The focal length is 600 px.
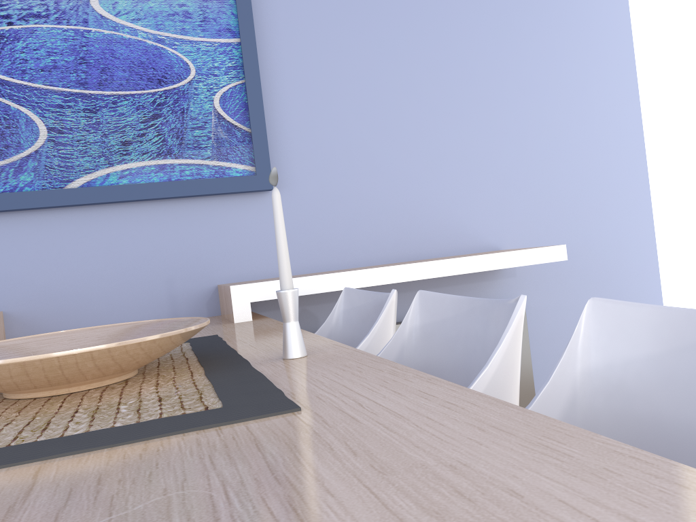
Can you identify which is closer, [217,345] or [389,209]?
[217,345]

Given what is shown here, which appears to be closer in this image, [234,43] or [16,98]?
[16,98]

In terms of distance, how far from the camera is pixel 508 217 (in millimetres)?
2796

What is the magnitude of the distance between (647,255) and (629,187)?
356mm

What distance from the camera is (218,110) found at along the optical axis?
2.35 meters

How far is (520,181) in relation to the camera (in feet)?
9.26

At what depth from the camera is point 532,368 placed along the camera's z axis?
281cm

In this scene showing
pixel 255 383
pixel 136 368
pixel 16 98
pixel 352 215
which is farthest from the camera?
pixel 352 215

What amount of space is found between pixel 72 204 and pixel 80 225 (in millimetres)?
100

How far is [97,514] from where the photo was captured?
1.47 feet

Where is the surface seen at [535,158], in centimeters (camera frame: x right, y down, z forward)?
(88, -48, 285)

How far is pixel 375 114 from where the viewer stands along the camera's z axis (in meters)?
2.62

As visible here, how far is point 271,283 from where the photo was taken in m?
2.00

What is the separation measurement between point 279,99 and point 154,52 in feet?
1.67

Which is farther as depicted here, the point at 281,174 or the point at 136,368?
the point at 281,174

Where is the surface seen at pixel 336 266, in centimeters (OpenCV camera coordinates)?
(-5, 2, 254)

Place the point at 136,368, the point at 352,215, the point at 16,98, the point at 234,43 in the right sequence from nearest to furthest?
the point at 136,368, the point at 16,98, the point at 234,43, the point at 352,215

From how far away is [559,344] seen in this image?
2858mm

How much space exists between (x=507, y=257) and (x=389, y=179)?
2.14ft

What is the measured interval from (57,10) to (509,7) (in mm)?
1945

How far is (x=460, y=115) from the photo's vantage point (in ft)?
8.98

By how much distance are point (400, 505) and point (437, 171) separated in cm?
239

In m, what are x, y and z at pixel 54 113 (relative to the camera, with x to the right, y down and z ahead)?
(-1.06, -0.53, 2.18)
